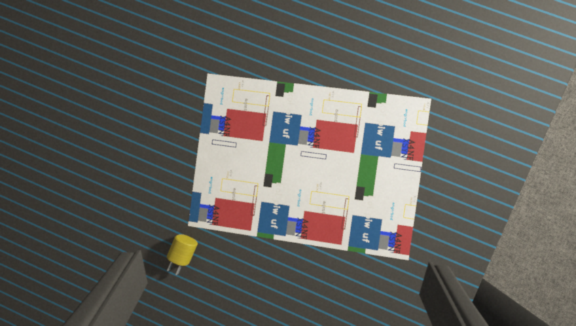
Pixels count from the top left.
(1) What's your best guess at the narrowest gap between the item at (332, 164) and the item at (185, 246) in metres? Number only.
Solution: 0.013
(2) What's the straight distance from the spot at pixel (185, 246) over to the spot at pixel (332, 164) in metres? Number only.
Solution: 0.218
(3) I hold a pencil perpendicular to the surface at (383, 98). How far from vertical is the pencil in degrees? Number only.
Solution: 0
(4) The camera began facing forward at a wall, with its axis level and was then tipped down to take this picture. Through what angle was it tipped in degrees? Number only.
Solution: 85
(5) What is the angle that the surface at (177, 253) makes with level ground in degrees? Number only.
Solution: 0
